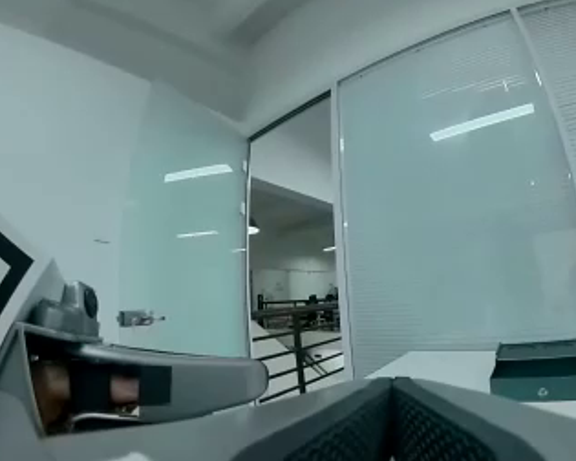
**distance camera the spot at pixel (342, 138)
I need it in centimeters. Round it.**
I'd estimate 162 cm.

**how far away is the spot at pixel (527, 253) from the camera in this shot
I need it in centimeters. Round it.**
The camera is 77 cm from the spot at pixel (527, 253).

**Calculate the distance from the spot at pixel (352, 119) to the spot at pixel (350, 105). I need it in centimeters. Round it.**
About 11 cm, straight-line.

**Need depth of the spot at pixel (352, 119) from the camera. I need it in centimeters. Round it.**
158 cm from the camera.

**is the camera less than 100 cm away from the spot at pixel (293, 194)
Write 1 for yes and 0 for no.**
0

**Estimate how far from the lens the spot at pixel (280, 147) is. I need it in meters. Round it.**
The spot at pixel (280, 147) sits about 2.74 m away.

